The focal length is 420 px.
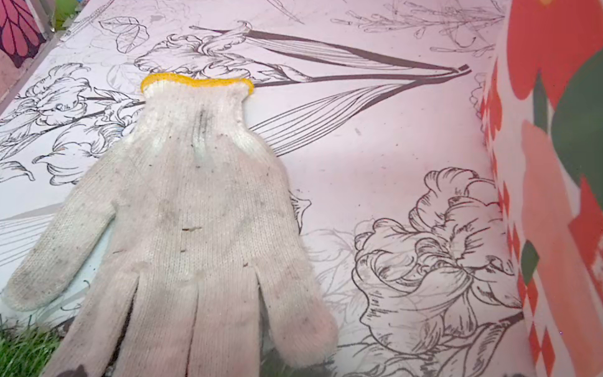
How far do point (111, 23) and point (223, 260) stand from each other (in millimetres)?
276

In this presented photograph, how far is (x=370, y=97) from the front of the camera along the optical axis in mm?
282

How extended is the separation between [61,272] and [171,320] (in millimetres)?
69

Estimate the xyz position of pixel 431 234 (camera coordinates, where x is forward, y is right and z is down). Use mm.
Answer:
(215, 65, 21)

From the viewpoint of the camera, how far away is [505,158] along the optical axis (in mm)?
196

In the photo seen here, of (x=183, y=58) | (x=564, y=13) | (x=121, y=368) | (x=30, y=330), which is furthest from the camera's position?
(x=183, y=58)

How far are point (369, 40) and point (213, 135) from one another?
0.492ft

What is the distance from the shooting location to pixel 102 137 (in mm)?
276

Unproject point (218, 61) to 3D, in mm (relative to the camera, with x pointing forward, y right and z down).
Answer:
(321, -66, -94)

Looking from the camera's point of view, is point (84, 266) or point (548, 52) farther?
point (84, 266)

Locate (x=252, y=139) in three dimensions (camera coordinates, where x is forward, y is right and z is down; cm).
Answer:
(25.3, -3.0, -2.9)

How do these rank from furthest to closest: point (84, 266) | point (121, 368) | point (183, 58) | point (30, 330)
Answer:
1. point (183, 58)
2. point (84, 266)
3. point (30, 330)
4. point (121, 368)

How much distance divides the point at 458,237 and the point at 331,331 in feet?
0.272

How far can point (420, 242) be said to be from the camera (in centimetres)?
21.2

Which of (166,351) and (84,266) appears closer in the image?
(166,351)

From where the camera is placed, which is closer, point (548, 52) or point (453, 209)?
point (548, 52)

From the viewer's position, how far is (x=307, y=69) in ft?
1.006

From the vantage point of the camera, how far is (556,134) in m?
0.128

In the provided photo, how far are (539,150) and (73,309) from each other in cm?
20.8

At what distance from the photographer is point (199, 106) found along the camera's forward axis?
26.9 cm

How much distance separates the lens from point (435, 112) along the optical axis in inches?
10.57

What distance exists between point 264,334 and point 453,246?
100 millimetres

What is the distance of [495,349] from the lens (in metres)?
0.180
